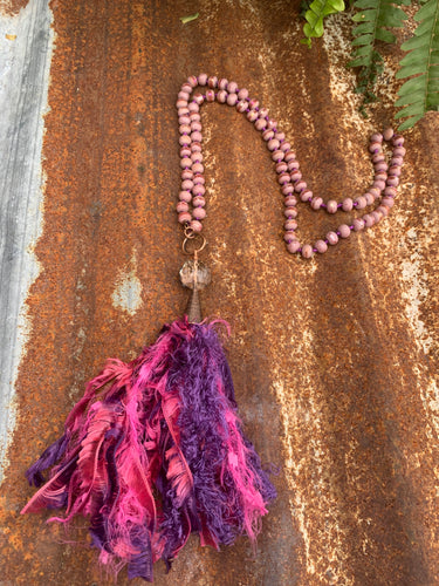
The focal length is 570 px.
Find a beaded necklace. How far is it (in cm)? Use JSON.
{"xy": [183, 387], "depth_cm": 40.7}
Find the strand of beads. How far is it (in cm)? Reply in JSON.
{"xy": [282, 168], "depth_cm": 50.5}
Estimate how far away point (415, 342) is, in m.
0.460
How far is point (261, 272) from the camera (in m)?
0.478
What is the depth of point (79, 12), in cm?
51.0
